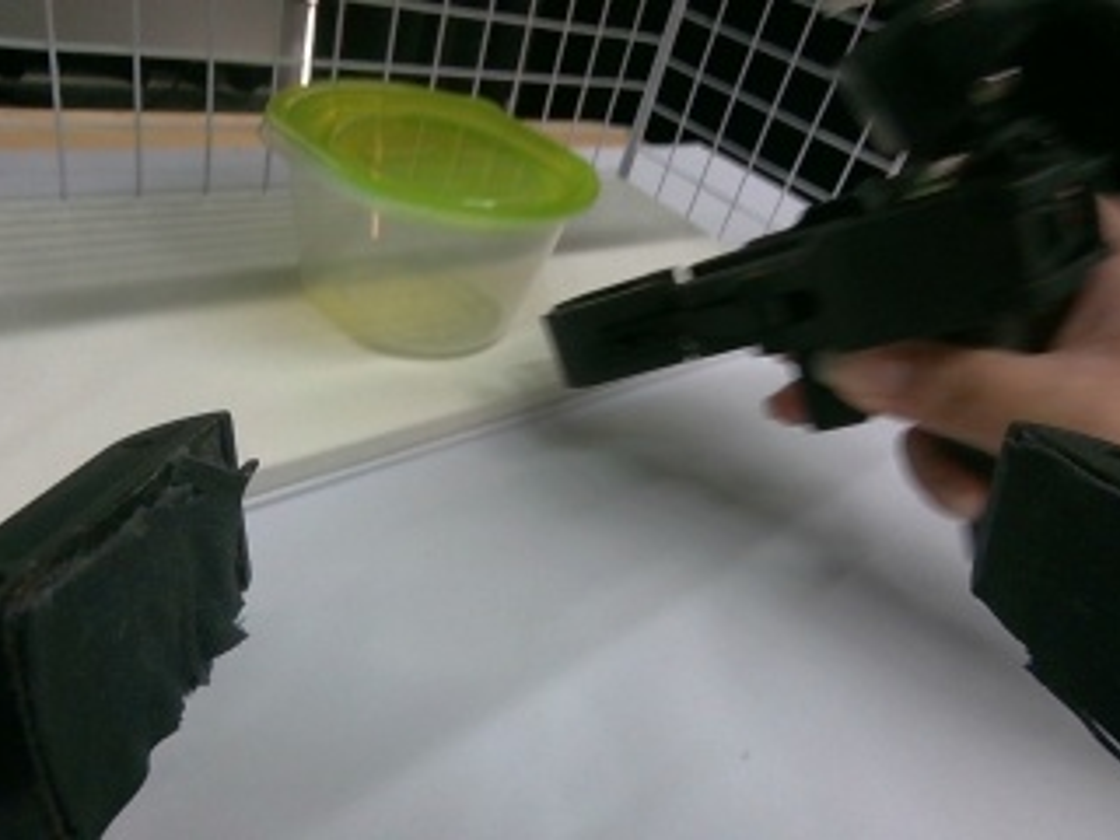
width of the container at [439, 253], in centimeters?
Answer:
9.7 centimeters.
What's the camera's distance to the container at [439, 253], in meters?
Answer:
0.226 meters.
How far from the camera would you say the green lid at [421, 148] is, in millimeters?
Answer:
268 millimeters.
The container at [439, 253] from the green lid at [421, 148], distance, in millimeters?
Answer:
64 millimeters.
